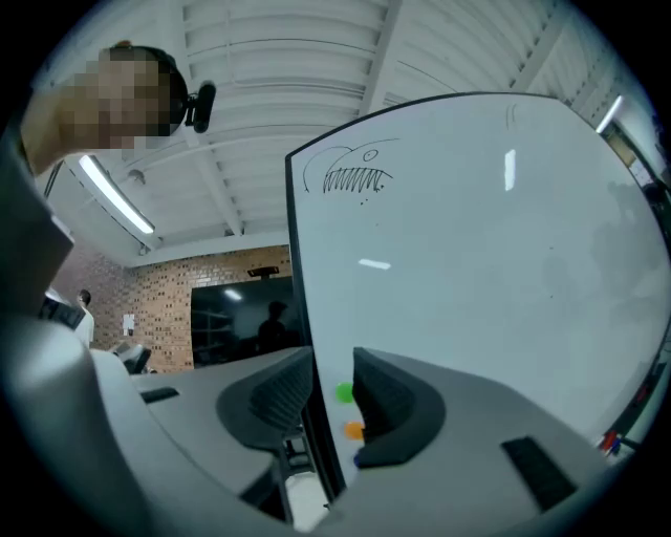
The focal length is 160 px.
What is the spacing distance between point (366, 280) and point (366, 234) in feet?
0.236

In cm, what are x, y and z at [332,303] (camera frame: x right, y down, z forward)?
(-0.3, 5.4, 22.6)

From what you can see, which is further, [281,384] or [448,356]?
[448,356]

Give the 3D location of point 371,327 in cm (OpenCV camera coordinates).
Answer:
(4.8, 8.0, 19.6)

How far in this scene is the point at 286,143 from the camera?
130.2cm

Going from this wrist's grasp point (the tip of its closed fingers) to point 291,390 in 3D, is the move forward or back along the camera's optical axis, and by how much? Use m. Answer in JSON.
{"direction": "back", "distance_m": 0.028}

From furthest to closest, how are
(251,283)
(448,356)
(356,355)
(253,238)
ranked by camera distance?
(253,238)
(251,283)
(448,356)
(356,355)

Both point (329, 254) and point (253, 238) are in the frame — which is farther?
point (253, 238)

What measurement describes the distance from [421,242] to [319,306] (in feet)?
0.571

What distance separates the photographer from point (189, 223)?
1.843 m

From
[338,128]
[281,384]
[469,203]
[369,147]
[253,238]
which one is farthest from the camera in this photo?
[253,238]

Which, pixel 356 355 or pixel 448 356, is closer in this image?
pixel 356 355

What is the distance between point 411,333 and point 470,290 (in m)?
0.092

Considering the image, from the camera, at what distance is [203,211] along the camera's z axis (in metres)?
1.759

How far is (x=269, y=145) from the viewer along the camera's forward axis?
50.28 inches

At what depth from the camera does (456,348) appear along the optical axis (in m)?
0.148

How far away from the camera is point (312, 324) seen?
0.228m

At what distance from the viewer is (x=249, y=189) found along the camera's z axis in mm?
1688

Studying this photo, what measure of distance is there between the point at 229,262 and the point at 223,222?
26.69 inches

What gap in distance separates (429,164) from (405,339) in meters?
0.288

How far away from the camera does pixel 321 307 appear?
0.231 m

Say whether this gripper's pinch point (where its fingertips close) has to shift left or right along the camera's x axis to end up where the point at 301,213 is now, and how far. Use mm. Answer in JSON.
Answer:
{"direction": "left", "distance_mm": 60}

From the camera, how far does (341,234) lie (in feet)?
0.834

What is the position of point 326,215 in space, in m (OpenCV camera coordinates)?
(-0.015, -0.093, 0.278)

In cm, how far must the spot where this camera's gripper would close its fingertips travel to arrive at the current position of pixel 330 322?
11.6

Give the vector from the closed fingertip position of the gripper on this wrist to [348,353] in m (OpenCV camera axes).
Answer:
(0.025, 0.064, 0.089)

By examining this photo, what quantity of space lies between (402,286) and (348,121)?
174.6 centimetres
